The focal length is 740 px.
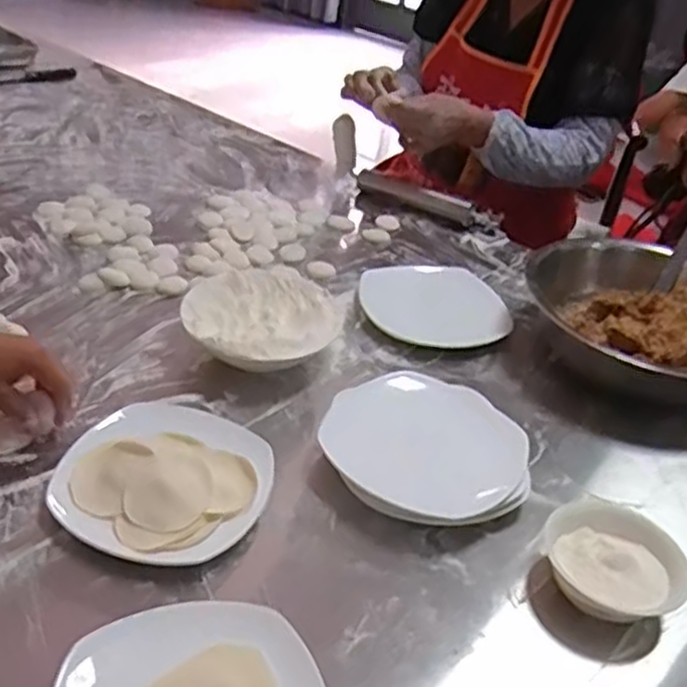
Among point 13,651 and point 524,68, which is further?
point 524,68

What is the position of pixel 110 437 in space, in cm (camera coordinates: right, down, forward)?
(-21.2, 8.6, 64.9)

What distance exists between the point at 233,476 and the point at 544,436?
1.075 feet

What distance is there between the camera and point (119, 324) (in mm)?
830

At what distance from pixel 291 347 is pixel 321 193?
541 mm

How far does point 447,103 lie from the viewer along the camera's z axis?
109.5 cm

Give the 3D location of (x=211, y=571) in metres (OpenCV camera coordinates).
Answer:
(-0.106, 0.182, 0.570)

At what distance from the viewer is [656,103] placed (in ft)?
7.981

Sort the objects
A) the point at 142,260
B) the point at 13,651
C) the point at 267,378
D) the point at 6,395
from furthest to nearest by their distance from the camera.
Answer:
the point at 142,260 → the point at 267,378 → the point at 6,395 → the point at 13,651

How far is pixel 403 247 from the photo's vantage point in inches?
41.95

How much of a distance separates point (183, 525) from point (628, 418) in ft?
1.721

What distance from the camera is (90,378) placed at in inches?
29.10

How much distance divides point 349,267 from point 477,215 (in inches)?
9.47

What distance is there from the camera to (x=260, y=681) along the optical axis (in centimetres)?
49.2

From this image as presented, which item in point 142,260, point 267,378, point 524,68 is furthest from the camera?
point 524,68

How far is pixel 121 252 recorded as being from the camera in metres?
0.952

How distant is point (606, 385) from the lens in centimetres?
83.9

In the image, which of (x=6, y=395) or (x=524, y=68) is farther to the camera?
(x=524, y=68)

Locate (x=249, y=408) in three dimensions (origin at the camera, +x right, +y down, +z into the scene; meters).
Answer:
(-0.097, 0.067, 0.739)

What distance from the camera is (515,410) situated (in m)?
0.787

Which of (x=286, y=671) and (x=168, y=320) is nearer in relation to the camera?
(x=286, y=671)

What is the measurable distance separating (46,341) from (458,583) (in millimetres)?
498

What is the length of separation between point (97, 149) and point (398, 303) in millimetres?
646
